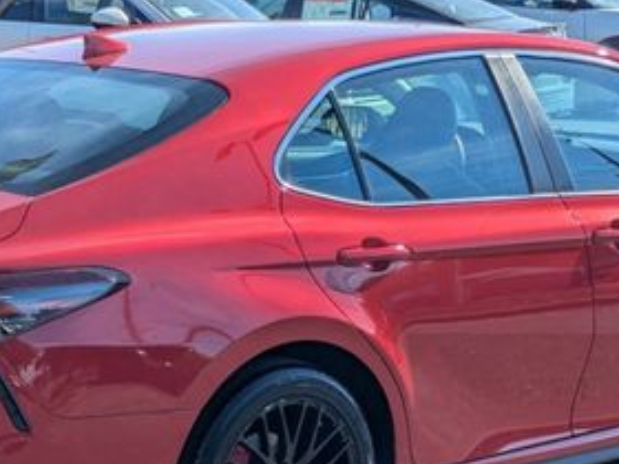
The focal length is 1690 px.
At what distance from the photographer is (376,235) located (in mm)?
4834

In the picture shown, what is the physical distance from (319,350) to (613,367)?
1.20 metres

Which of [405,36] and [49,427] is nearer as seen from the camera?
[49,427]

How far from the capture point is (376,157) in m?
5.05

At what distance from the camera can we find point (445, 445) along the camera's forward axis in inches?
198

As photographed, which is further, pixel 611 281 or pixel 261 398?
pixel 611 281

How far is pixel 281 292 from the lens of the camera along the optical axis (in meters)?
4.55

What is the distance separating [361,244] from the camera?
15.7 ft

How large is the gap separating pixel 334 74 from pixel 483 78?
0.60 m

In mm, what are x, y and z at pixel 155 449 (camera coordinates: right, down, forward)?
(-395, 560, 4335)

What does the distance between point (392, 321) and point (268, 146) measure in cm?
61

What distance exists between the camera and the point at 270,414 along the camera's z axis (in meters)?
4.60

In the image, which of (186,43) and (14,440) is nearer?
(14,440)

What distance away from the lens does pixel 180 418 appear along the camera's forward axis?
4.36m

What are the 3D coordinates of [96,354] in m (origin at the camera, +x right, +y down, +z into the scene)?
(-0.53, 0.31, 4.21)

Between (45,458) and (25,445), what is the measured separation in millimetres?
67

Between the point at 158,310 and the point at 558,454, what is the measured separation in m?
1.65

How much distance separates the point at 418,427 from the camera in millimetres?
4937

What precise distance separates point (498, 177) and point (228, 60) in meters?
0.92

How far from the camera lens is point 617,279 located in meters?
5.40

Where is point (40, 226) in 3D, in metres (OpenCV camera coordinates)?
(-0.69, -0.01, 4.31)
